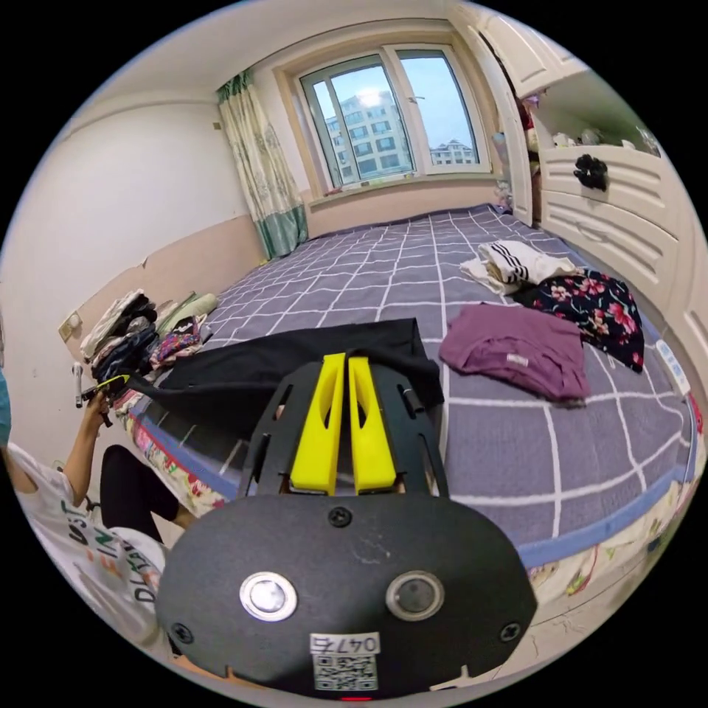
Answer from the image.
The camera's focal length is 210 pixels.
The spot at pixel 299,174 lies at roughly 1.762 m from the camera.
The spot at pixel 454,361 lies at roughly 0.447 m from the camera.
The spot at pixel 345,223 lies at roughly 2.104 m from the camera.
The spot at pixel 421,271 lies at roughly 0.908 m from the camera.
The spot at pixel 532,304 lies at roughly 0.497 m from the camera.
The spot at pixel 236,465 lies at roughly 0.393 m from the camera.
